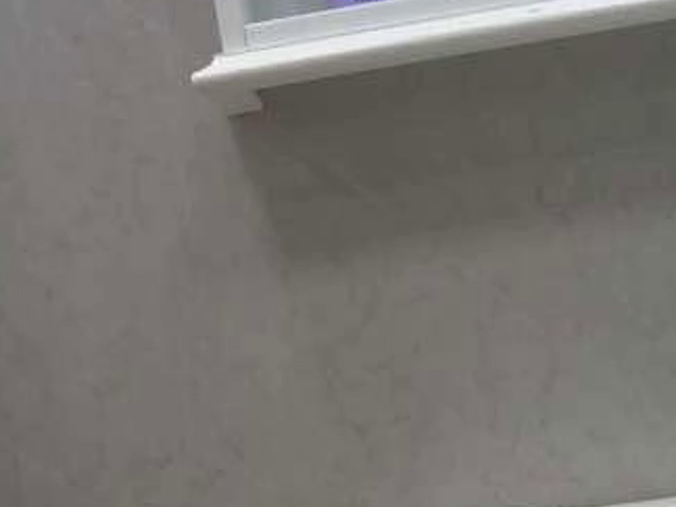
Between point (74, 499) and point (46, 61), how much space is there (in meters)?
0.364

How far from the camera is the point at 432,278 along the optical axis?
0.665 m

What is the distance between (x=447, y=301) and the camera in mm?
666

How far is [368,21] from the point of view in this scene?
56.6cm

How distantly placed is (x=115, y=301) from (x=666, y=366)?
1.479 ft

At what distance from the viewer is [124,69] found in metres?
0.666

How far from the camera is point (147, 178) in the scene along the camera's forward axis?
2.197ft

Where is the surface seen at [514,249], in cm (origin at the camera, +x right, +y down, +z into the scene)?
(13.9, -0.2, 66.2)

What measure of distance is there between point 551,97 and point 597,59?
4.3 centimetres

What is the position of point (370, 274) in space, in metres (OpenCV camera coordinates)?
(0.026, 0.018, 0.667)

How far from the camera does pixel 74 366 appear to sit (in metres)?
0.679

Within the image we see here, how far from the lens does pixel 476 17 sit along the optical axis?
0.545 metres

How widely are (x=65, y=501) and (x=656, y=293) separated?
0.521 m

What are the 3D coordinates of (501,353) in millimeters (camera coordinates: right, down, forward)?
(132, 82, 666)

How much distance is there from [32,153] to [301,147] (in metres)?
0.219

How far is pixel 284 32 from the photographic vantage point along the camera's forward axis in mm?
556

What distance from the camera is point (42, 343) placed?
67.9 centimetres

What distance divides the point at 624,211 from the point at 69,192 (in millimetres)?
443
